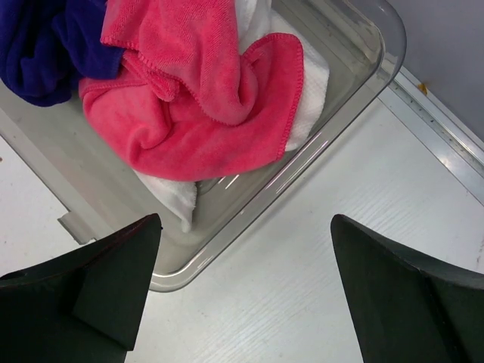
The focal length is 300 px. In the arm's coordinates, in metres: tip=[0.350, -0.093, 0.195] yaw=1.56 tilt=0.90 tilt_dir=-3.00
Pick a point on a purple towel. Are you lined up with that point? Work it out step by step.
Purple towel: pixel (51, 47)
Where the gripper would land if lowered straight down: (279, 204)
Gap right in the picture ≈ -0.208 m
Gap up in the picture ≈ 0.153 m
Picture right, in the arm's axes = (cos(yaw), sin(yaw)) = (cos(1.56), sin(1.56)) = (0.011, 1.000)
Picture up, in the arm's axes = (-sin(yaw), cos(yaw)) = (-1.000, 0.011)
Move = gap right · picture right + gap up · picture up = -0.208 · (0.011, 1.000) + 0.153 · (-1.000, 0.011) = (-0.155, -0.206) m
Goal = tip + move = (0.350, -0.093) + (-0.155, -0.206) = (0.195, -0.299) m
Length of the move = √((-0.155)² + (-0.206)²) = 0.258 m
Lined up (within 0.02 m)? 0.258 ≥ 0.02, so no
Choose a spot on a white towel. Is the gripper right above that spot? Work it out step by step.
White towel: pixel (258, 20)
Where the gripper would land if lowered straight down: (279, 204)
Gap right in the picture ≈ -0.012 m
Gap up in the picture ≈ 0.167 m
Picture right, in the arm's axes = (cos(yaw), sin(yaw)) = (cos(1.56), sin(1.56)) = (0.011, 1.000)
Picture up, in the arm's axes = (-sin(yaw), cos(yaw)) = (-1.000, 0.011)
Move = gap right · picture right + gap up · picture up = -0.012 · (0.011, 1.000) + 0.167 · (-1.000, 0.011) = (-0.167, -0.010) m
Goal = tip + move = (0.350, -0.093) + (-0.167, -0.010) = (0.183, -0.103) m
Length of the move = √((-0.167)² + (-0.010)²) = 0.167 m
Lined up (within 0.02 m)? 0.167 ≥ 0.02, so no
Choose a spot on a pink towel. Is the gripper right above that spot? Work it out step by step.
Pink towel: pixel (192, 110)
Where the gripper would land if lowered straight down: (279, 204)
Gap right in the picture ≈ -0.080 m
Gap up in the picture ≈ 0.095 m
Picture right, in the arm's axes = (cos(yaw), sin(yaw)) = (cos(1.56), sin(1.56)) = (0.011, 1.000)
Picture up, in the arm's axes = (-sin(yaw), cos(yaw)) = (-1.000, 0.011)
Move = gap right · picture right + gap up · picture up = -0.080 · (0.011, 1.000) + 0.095 · (-1.000, 0.011) = (-0.096, -0.079) m
Goal = tip + move = (0.350, -0.093) + (-0.096, -0.079) = (0.254, -0.172) m
Length of the move = √((-0.096)² + (-0.079)²) = 0.124 m
Lined up (within 0.02 m)? 0.124 ≥ 0.02, so no
